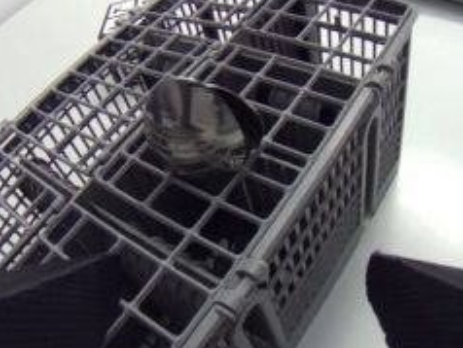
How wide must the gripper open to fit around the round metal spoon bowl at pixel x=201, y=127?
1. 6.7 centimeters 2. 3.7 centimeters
2.
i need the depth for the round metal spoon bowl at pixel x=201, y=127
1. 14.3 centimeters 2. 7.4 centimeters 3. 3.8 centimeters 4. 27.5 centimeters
1.
